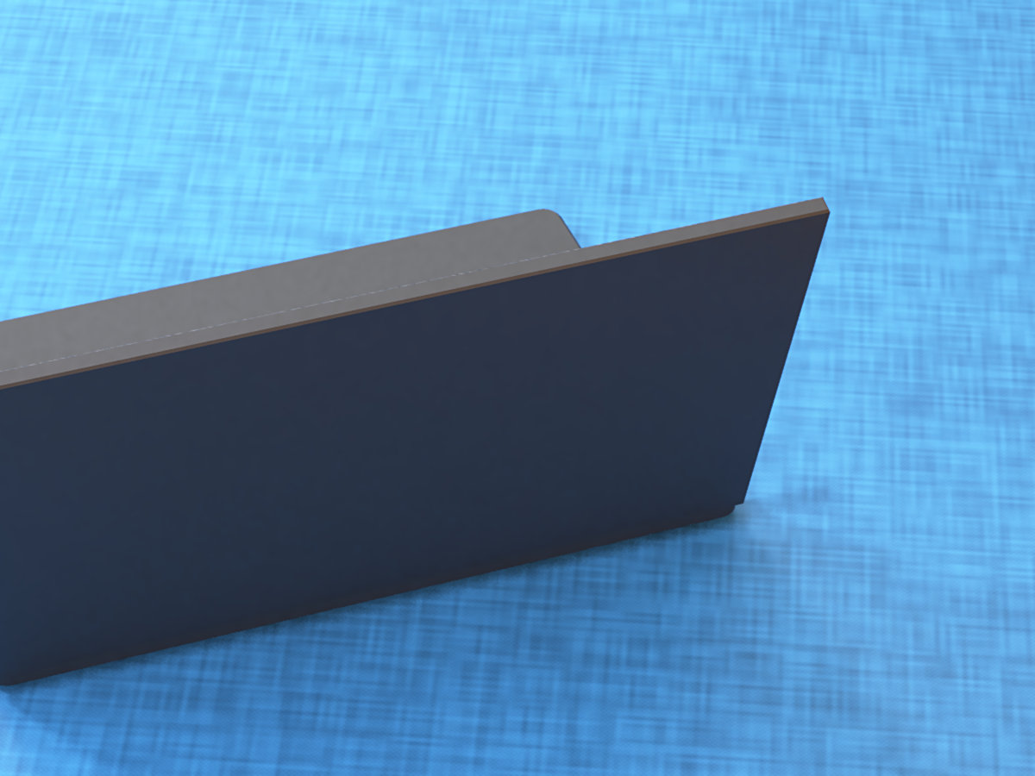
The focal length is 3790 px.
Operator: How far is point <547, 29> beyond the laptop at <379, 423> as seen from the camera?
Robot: About 0.46 metres.
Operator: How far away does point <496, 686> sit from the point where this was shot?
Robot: About 1.58 metres.
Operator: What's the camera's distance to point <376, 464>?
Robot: About 1.54 metres.
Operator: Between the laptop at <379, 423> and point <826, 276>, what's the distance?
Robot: About 0.37 metres.
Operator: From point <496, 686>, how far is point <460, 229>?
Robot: About 0.31 metres.
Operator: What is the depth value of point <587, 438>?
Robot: About 1.58 metres.
